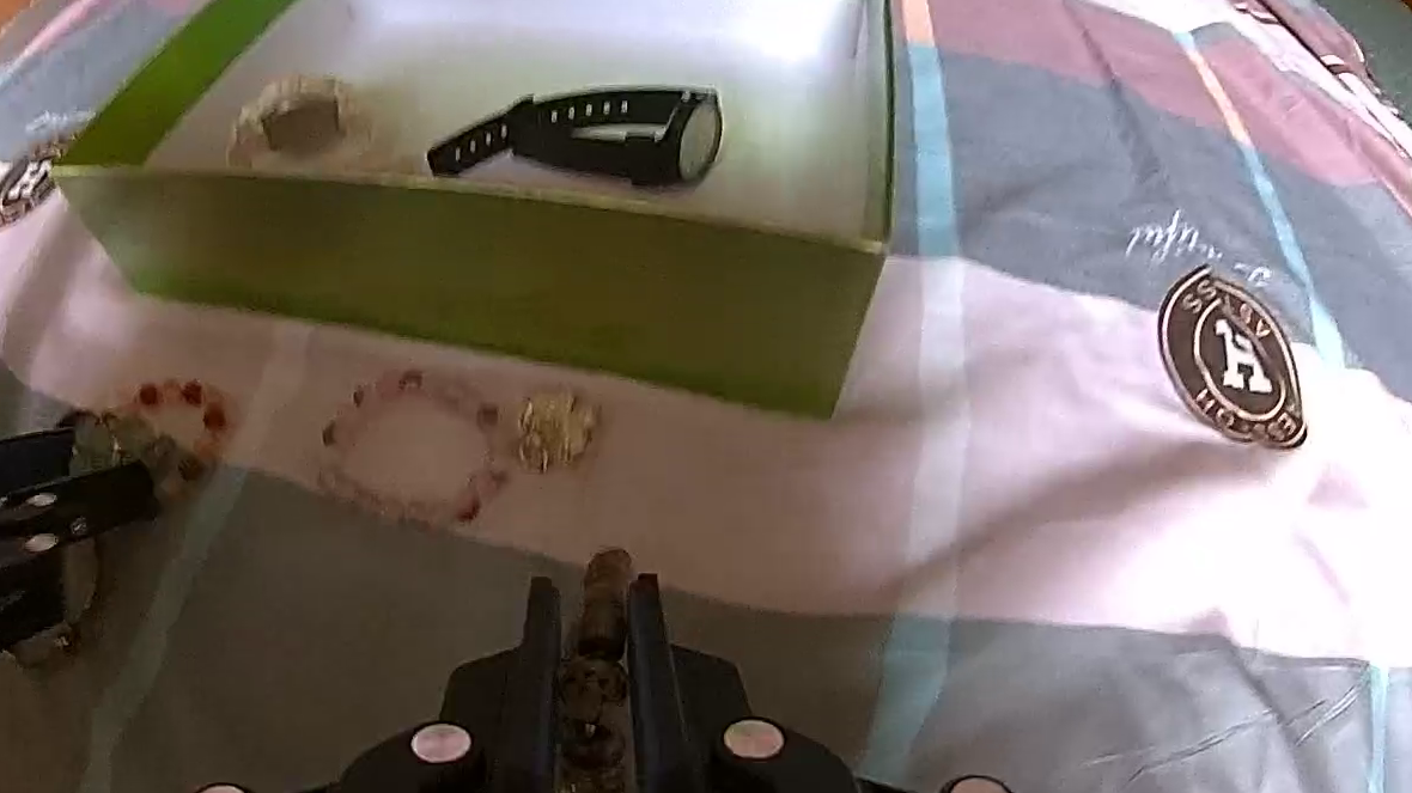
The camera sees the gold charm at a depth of 20.6 cm.
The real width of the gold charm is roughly 2.5 cm.
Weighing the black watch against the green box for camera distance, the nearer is the green box.
